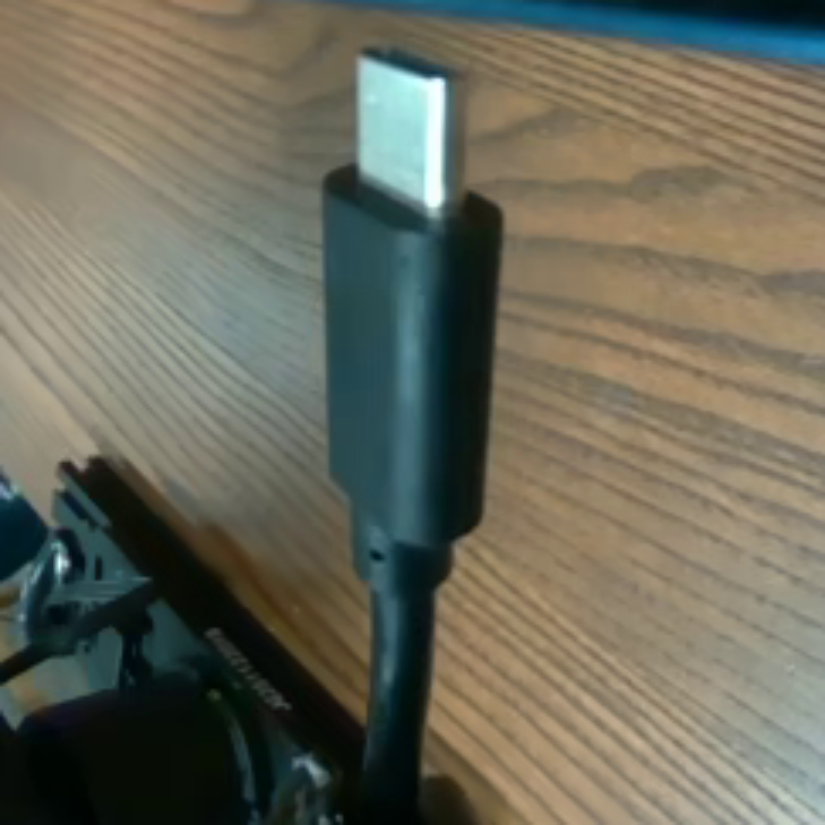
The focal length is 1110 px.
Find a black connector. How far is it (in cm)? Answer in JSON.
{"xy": [409, 229], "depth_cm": 7.3}
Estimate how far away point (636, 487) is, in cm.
26.9
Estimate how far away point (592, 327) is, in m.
0.273
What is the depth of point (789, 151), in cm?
23.1
